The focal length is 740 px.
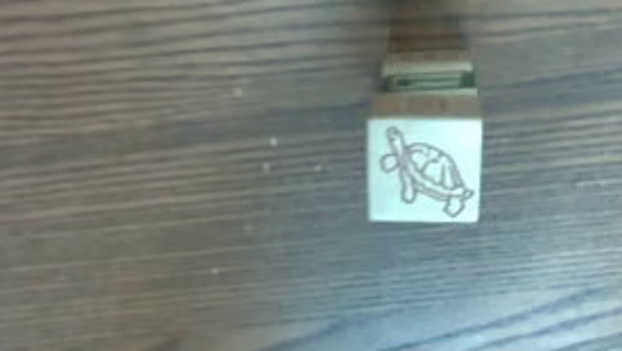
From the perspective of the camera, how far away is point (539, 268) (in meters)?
0.293

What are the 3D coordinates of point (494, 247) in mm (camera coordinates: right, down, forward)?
(75, 29, 293)

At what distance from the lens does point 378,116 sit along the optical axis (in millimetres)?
194

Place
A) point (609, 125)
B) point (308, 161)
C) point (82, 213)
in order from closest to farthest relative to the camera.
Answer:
1. point (609, 125)
2. point (308, 161)
3. point (82, 213)

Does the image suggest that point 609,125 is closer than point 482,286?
Yes

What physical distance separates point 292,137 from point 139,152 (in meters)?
0.060

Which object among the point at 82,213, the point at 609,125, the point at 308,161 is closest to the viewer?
the point at 609,125

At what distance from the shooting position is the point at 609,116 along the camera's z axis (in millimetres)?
269

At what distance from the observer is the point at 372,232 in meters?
0.300

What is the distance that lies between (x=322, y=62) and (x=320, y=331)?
11.5cm

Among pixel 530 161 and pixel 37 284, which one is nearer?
pixel 530 161

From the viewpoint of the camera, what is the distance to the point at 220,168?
302 mm

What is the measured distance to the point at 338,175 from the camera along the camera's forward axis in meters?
0.295

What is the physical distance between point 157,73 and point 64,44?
0.034m

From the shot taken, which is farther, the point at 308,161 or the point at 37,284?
the point at 37,284

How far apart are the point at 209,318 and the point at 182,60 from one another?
0.109 m

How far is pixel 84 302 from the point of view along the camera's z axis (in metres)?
0.331

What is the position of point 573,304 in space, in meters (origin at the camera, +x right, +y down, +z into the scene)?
(0.111, 0.054, 0.295)

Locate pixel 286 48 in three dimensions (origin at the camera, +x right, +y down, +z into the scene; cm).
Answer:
(-0.8, -4.6, 28.3)

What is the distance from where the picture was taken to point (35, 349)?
1.125 feet

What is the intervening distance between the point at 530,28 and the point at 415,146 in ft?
0.329

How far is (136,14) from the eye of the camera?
288 millimetres

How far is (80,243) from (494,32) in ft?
0.612
